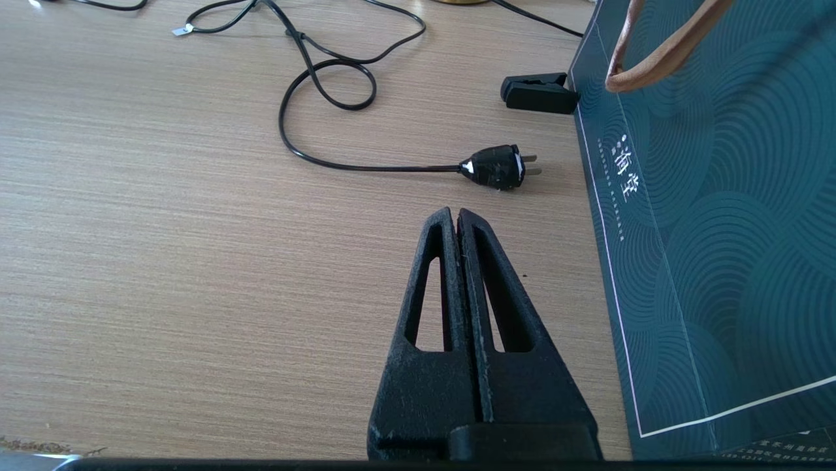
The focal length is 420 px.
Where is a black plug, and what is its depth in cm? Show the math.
Position in the image: (494, 169)
Opposite edges: (495, 146), (503, 189)
Apparent size = sqrt((503 - 495)**2 + (189 - 146)**2) = 44 px
Physical size ~ 2.5 cm
Depth = focal length * physical size / apparent size = 420 * 2.5 / 44 = 23.9 cm
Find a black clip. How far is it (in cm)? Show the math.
Position in the image: (532, 92)
Opposite edges: (501, 93), (577, 93)
Apparent size = 577 - 501 = 76 px
Physical size ~ 5.1 cm
Depth = focal length * physical size / apparent size = 420 * 5.1 / 76 = 28.2 cm
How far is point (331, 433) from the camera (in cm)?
18.6
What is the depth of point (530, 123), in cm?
28.2
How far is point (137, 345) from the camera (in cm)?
20.3
